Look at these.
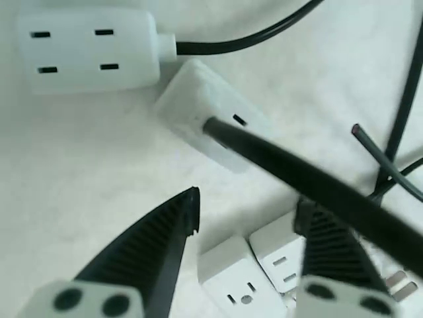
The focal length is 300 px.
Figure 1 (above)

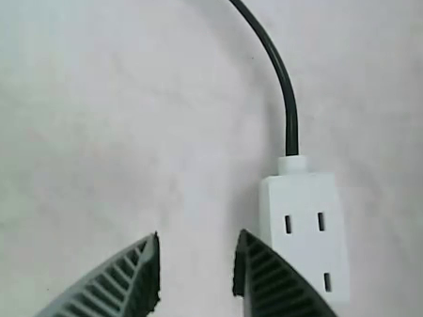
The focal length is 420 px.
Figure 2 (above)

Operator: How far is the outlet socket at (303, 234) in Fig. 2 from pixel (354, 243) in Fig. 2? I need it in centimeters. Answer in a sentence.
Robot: The segment joining the outlet socket at (303, 234) in Fig. 2 and pixel (354, 243) in Fig. 2 has a length of 3.0 centimetres.
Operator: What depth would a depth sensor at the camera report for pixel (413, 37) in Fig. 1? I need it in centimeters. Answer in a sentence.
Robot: The estimated depth of pixel (413, 37) in Fig. 1 from the camera is 14.2 centimetres.
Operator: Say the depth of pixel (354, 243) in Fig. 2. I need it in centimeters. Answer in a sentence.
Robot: The photo places pixel (354, 243) in Fig. 2 at a depth of 17.3 centimetres.
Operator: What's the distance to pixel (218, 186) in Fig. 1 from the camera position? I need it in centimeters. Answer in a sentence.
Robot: Along the camera's viewing axis, pixel (218, 186) in Fig. 1 is 15.2 centimetres out.
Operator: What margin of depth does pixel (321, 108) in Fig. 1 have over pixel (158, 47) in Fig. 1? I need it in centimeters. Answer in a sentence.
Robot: The difference in camera distance, pixel (321, 108) in Fig. 1 minus pixel (158, 47) in Fig. 1, is 2.9 centimetres.
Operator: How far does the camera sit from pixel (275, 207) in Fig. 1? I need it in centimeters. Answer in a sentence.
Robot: The z-distance from the camera to pixel (275, 207) in Fig. 1 is 16.0 centimetres.
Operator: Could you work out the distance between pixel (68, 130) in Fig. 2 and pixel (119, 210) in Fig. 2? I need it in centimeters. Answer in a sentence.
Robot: The estimated distance from pixel (119, 210) in Fig. 2 to pixel (68, 130) in Fig. 2 is 4.1 centimetres.
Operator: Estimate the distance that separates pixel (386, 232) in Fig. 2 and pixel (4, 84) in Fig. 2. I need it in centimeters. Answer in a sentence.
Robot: A straight line from pixel (386, 232) in Fig. 2 to pixel (4, 84) in Fig. 2 would be 17.1 centimetres long.
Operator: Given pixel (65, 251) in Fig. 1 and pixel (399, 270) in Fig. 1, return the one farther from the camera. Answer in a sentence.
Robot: Out of pixel (65, 251) in Fig. 1 and pixel (399, 270) in Fig. 1, the one further from the camera is pixel (399, 270) in Fig. 1.
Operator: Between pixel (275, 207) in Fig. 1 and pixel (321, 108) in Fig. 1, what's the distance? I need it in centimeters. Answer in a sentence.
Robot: The real-world distance between pixel (275, 207) in Fig. 1 and pixel (321, 108) in Fig. 1 is approximately 5.6 centimetres.
